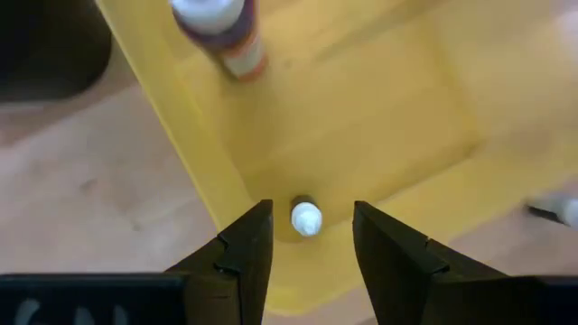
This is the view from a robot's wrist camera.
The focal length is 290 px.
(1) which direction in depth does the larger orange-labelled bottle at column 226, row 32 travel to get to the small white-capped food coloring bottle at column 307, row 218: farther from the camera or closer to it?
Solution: farther
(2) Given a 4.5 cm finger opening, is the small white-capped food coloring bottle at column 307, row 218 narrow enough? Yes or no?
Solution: yes
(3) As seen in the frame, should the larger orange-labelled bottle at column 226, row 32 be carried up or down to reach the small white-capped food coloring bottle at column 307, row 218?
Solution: down
